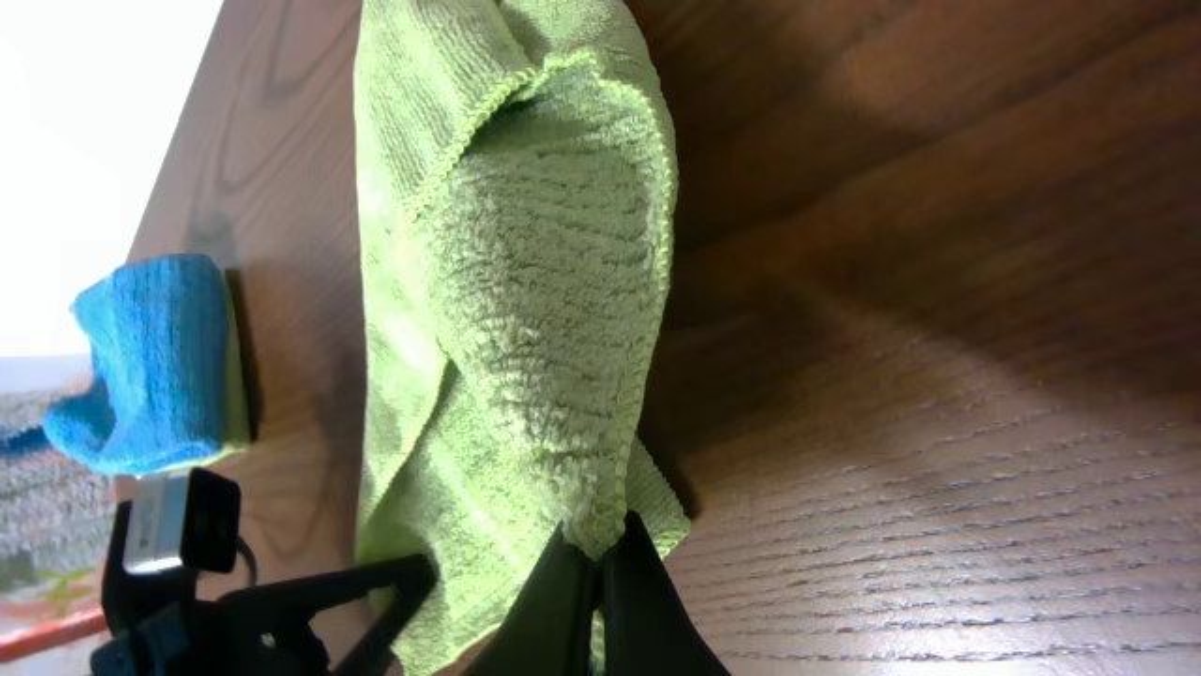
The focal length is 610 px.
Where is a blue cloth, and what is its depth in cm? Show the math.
Location: (139, 425)
Opposite edges: (131, 471), (142, 263)
Apparent size = √((142 - 131)² + (471 - 263)²) = 208 px
True size ≈ 13.8 cm
Depth = focal length · true size / apparent size = 610 · 13.8 / 208 = 40.5 cm
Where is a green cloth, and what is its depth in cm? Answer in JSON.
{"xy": [515, 122], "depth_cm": 14.3}
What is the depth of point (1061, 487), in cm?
11.3
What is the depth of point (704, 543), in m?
0.168
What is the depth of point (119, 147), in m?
0.560
